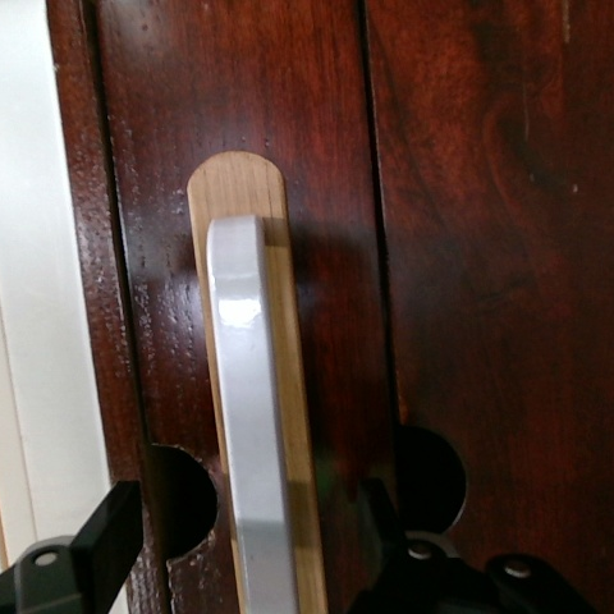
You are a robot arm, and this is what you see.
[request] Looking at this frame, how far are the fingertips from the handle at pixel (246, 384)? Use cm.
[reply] 5.3 cm.
